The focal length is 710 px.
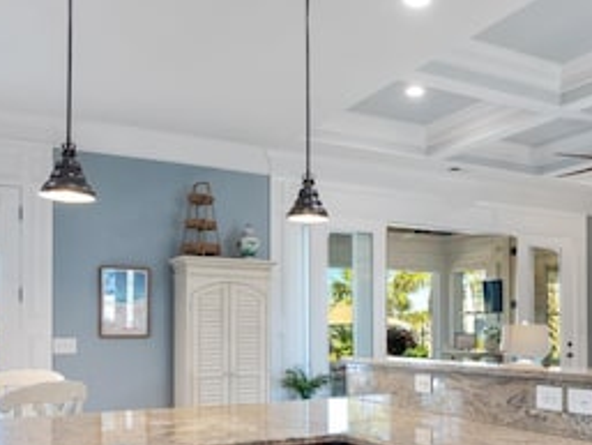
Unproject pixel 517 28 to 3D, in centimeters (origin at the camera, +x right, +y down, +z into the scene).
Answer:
(136, -118, 431)

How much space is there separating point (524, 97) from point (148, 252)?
3.10 m

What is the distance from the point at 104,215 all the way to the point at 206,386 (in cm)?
151

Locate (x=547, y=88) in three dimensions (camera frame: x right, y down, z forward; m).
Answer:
(1.79, -0.94, 4.92)

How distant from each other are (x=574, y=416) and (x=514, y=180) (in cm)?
560

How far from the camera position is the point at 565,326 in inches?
306

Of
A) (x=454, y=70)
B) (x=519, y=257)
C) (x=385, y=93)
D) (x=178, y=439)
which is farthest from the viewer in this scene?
(x=519, y=257)

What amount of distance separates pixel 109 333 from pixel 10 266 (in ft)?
2.69

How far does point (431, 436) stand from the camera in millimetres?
2326

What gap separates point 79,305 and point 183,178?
1.28 m

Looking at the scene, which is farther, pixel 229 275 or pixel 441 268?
pixel 441 268

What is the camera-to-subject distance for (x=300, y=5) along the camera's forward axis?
11.8ft

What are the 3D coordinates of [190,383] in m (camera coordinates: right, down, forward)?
(-0.78, 1.25, 5.50)

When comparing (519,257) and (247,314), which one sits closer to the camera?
(247,314)

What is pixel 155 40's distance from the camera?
4125mm

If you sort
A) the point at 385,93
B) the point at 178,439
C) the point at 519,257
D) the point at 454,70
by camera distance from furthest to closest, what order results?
the point at 519,257 > the point at 385,93 > the point at 454,70 > the point at 178,439

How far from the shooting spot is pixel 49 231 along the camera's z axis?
5.59 meters

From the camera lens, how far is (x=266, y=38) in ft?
13.1

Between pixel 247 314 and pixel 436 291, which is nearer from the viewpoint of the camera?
pixel 247 314

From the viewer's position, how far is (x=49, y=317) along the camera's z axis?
5520mm

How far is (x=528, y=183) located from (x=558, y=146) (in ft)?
2.56

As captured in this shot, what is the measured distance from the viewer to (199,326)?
5595mm

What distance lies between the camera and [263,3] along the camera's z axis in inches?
142
